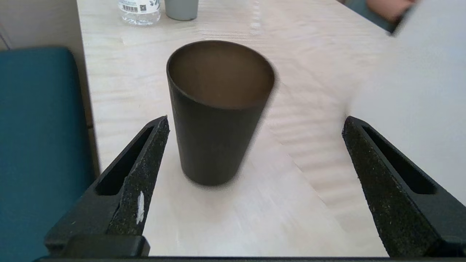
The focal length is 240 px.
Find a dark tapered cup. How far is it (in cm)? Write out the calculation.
Pixel: (220, 75)
Endpoints: (215, 41), (235, 173)
Span in pixels = √((235 - 215)² + (173 - 41)²) = 134 px
Real span ≈ 11.6 cm
Distance = focal length × real span / span in pixels = 240 × 11.6 / 134 = 20.8 cm
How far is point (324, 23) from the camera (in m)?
0.551
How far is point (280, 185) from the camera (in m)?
0.236
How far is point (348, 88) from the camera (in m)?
0.380
